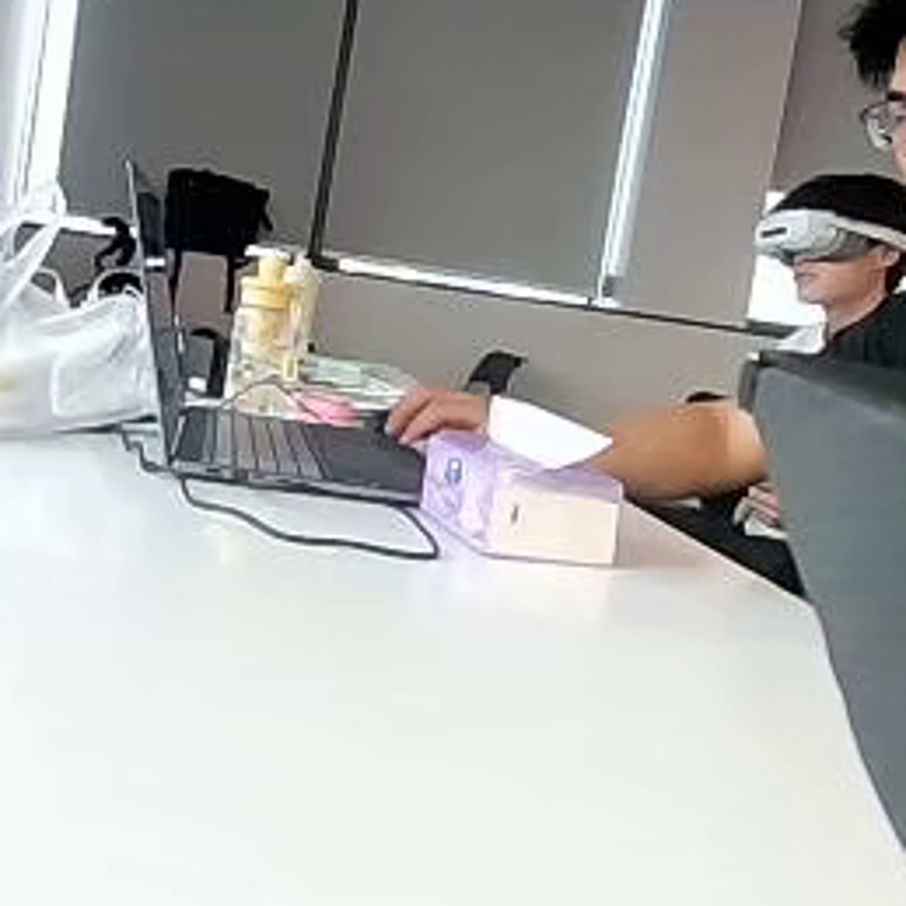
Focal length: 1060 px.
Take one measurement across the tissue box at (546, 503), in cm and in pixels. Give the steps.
Real size: about 14.0 cm
Edge pixels: (425, 486), (615, 513)
Size in the image = sqrt((615 - 425)^2 + (513 - 486)^2) = 192 px
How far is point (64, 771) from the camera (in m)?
0.330
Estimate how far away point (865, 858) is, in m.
0.347
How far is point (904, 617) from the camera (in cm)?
7.4
